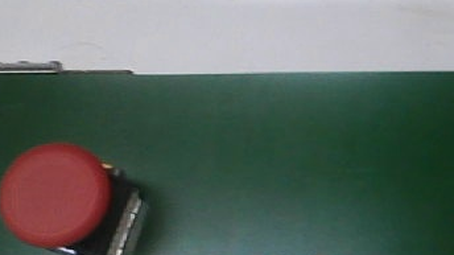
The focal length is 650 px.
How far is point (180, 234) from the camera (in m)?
0.30
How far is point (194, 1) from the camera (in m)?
0.40
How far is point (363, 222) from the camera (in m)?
0.31
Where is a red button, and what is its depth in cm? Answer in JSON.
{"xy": [53, 200], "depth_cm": 25.1}
